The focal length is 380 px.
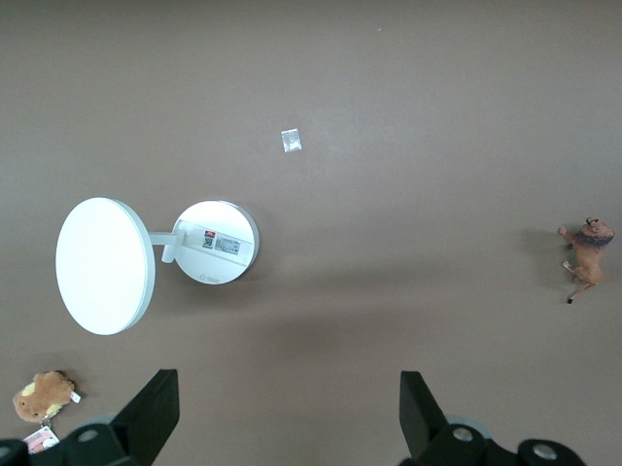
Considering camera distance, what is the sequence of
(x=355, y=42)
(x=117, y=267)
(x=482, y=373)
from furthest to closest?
(x=482, y=373) > (x=355, y=42) > (x=117, y=267)

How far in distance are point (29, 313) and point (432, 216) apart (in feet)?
2.082

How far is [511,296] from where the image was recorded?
548 mm

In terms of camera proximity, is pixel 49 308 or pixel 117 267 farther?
pixel 49 308

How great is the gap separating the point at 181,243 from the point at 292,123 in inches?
9.07

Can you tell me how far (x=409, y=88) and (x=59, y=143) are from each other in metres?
0.515

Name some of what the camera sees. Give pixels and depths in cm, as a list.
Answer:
- lion statue (588, 258): 49.6 cm
- brown plush (42, 397): 56.4 cm

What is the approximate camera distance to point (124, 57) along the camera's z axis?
536 mm

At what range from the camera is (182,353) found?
1.900 ft

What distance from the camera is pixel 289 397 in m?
0.579

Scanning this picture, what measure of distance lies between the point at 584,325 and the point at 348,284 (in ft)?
1.154

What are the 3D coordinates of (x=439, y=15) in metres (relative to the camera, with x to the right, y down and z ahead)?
(0.172, -0.305, 0.512)

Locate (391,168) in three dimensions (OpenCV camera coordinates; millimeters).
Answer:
(110, -98, 536)

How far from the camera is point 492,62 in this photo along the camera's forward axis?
51.5cm

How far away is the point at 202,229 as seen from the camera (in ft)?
1.730

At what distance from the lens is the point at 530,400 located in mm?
562

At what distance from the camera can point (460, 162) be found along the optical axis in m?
0.531

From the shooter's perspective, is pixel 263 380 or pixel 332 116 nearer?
pixel 332 116
